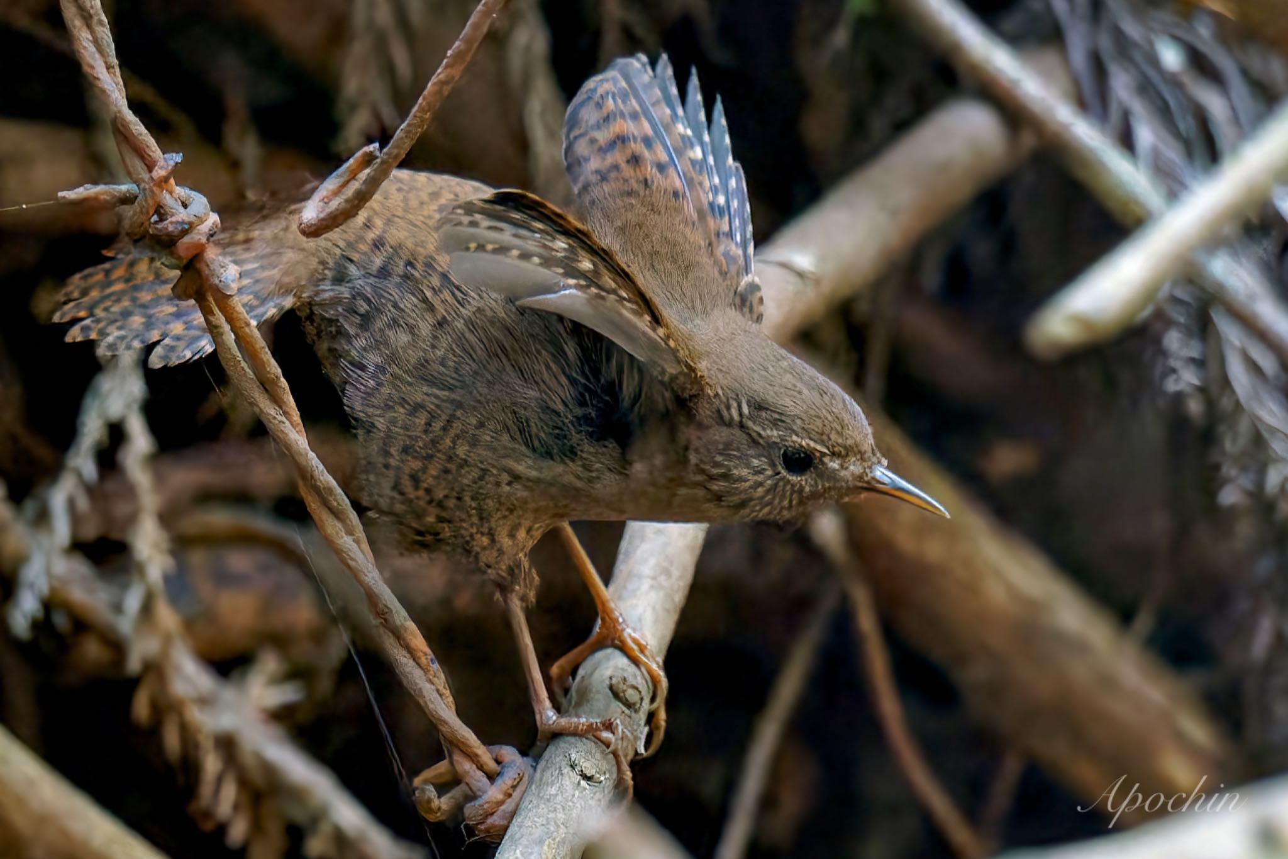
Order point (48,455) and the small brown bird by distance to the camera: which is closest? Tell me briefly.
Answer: That's the small brown bird.
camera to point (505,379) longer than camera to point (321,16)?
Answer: No.
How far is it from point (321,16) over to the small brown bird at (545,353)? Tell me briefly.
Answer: Roughly 6.3cm in a straight line.
